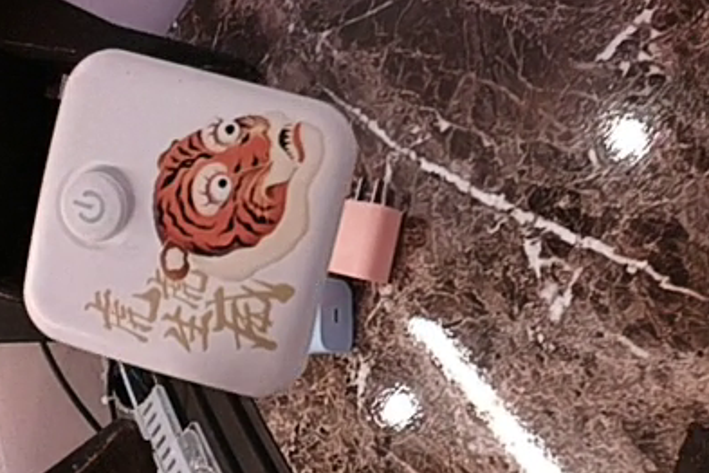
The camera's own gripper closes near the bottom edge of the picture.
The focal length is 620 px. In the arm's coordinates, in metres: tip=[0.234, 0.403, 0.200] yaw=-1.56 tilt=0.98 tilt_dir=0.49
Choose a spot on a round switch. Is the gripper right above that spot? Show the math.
Round switch: at (96, 197)
Going straight down, the gripper lands at: (664, 406)
Gap right in the picture ~ -0.039 m
Gap up in the picture ~ 0.043 m
Picture right, in the arm's axes = (cos(yaw), sin(yaw)) = (cos(-1.56), sin(-1.56)) = (0.011, -1.000)
Picture up, in the arm's axes = (-sin(yaw), cos(yaw)) = (1.000, 0.011)
Move = gap right * picture right + gap up * picture up = -0.039 * (0.011, -1.000) + 0.043 * (1.000, 0.011) = (0.043, 0.039) m
New position = tip + move = (0.234, 0.403) + (0.043, 0.039) = (0.277, 0.442) m
Length of the move = sqrt(0.043**2 + 0.039**2) = 0.058 m
Lined up (within 0.02 m)? 0.058 >= 0.02, so no
